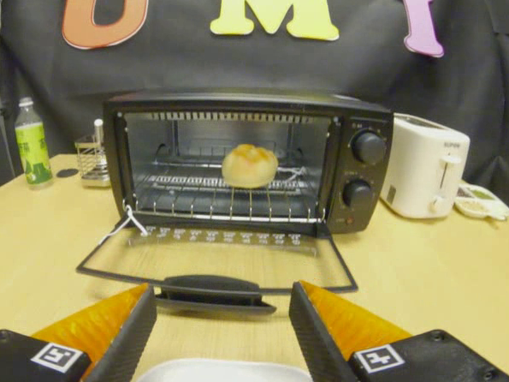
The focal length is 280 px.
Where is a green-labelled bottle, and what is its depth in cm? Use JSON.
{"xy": [32, 144], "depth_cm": 44.0}
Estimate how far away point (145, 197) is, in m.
0.37
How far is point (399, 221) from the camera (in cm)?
38.0
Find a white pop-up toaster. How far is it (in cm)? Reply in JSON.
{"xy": [424, 164], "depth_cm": 33.9}
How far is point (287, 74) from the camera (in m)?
0.64
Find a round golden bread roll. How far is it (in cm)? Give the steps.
Pixel: (250, 164)
Endpoints: (221, 166), (277, 166)
Size in the image = 277 - 221 = 56 px
Real size ~ 6.6 cm
Distance = focal length * real size / size in the image = 280 * 6.6 / 56 = 33.0 cm
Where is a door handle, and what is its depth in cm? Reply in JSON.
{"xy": [217, 289], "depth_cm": 21.7}
